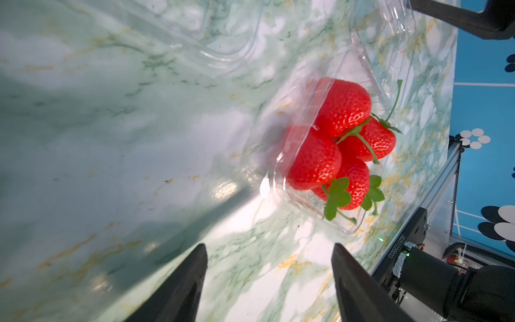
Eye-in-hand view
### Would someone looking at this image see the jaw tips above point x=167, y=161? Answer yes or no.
No

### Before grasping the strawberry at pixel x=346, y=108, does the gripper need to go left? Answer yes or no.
No

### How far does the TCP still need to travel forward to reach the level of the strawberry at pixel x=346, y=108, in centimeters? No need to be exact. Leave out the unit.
5

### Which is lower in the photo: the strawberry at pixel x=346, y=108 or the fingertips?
The fingertips

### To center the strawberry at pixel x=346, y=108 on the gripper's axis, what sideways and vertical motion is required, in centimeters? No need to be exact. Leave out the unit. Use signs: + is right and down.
5, -6

